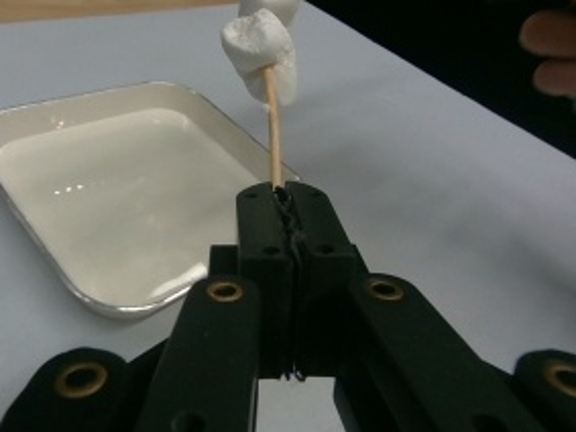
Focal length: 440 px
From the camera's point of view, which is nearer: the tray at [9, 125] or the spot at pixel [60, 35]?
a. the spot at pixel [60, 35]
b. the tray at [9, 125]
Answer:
b
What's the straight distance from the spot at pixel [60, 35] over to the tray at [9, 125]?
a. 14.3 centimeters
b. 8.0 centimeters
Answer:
a
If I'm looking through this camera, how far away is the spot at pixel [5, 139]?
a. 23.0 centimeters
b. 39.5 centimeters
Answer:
a
